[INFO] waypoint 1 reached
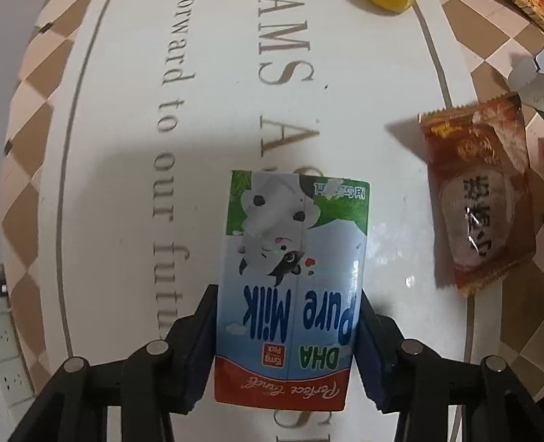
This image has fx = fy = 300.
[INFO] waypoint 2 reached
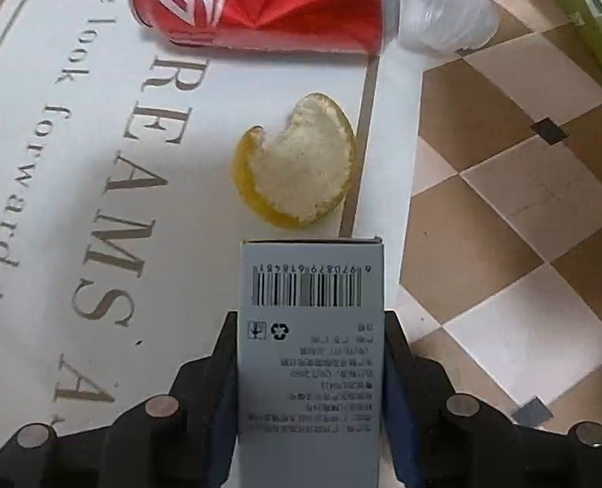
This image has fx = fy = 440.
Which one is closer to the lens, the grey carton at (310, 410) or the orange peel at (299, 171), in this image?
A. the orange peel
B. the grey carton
B
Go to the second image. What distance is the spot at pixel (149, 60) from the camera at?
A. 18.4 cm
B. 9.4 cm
A
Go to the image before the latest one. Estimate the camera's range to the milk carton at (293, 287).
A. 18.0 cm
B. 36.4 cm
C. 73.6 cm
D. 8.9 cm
D
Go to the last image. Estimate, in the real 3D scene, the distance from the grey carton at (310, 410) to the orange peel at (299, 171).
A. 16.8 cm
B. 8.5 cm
B
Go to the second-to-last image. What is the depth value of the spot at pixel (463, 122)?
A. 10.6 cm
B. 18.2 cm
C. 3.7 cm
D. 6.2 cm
A
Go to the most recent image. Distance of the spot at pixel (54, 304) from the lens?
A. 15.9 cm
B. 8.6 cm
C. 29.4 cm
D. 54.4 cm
A
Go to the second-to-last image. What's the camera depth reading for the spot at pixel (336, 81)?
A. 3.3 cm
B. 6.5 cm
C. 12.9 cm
C
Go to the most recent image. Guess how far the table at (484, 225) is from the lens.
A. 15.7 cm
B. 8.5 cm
A
